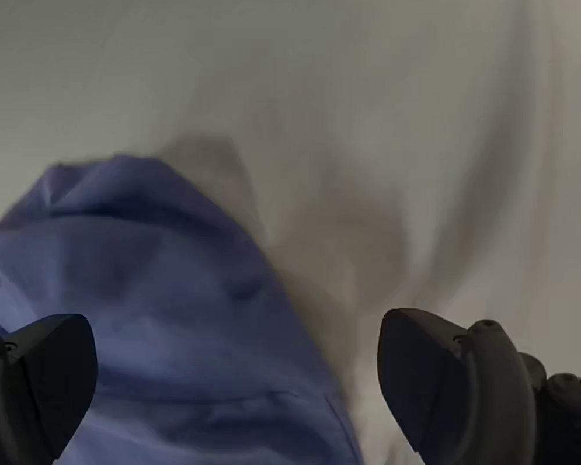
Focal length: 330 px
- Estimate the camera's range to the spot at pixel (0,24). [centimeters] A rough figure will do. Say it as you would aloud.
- Twenty-three centimetres.
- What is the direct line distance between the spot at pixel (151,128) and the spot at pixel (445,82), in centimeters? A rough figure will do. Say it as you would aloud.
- Sixteen centimetres.
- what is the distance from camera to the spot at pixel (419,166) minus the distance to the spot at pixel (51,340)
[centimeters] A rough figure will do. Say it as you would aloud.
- Seven centimetres.
